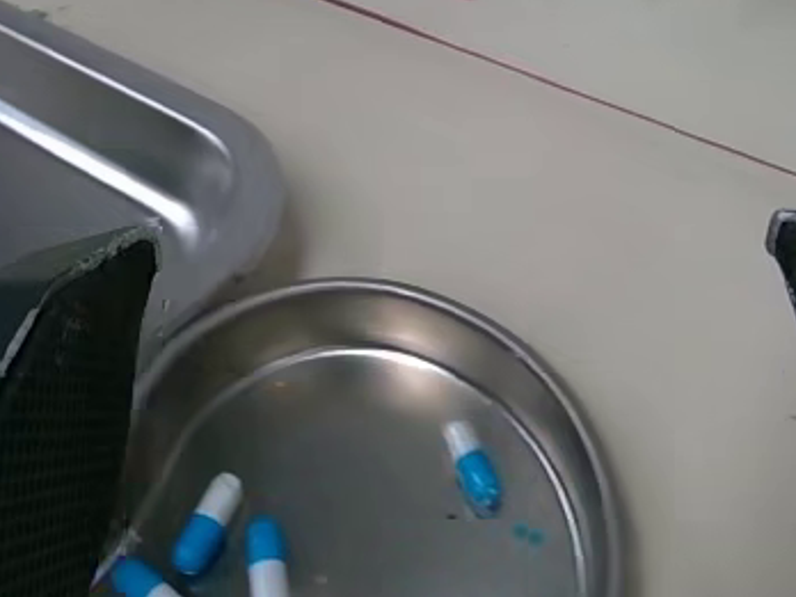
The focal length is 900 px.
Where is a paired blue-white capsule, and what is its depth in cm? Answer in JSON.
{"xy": [476, 474], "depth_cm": 19.0}
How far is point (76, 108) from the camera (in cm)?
28.2
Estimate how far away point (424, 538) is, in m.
0.187
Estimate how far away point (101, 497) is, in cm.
8.1
